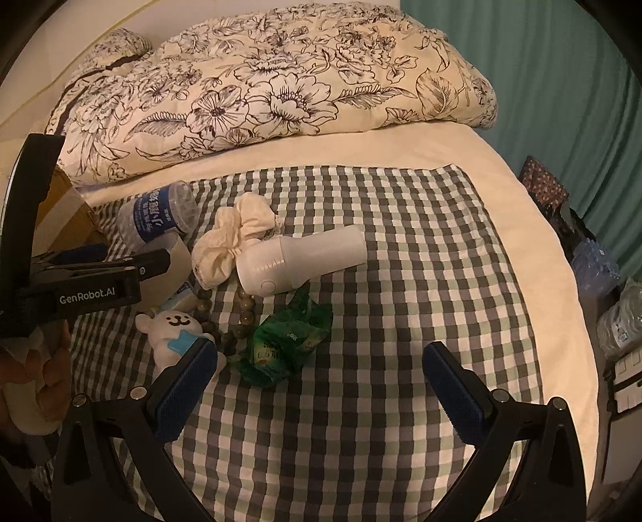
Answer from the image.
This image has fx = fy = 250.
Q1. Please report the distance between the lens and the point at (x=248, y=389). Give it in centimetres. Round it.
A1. 16 cm

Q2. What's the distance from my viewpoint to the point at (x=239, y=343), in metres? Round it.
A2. 0.18 m

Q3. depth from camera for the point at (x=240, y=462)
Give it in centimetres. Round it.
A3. 13 cm

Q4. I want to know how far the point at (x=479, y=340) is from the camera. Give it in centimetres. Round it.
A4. 15 cm

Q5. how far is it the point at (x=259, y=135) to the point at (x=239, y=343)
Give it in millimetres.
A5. 310 mm

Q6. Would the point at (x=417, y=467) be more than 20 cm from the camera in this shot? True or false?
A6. false

